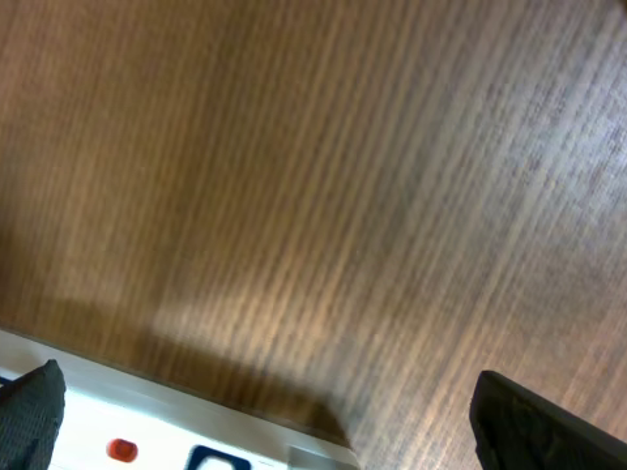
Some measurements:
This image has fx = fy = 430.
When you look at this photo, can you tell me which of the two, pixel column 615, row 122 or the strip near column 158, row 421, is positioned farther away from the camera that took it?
pixel column 615, row 122
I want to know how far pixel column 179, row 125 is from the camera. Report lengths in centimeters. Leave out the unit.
11.1
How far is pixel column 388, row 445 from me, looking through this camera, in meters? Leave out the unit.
0.126
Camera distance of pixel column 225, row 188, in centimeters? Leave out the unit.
11.4
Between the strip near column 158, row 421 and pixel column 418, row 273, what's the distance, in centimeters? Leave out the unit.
7.8
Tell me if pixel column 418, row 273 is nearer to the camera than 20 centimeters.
yes
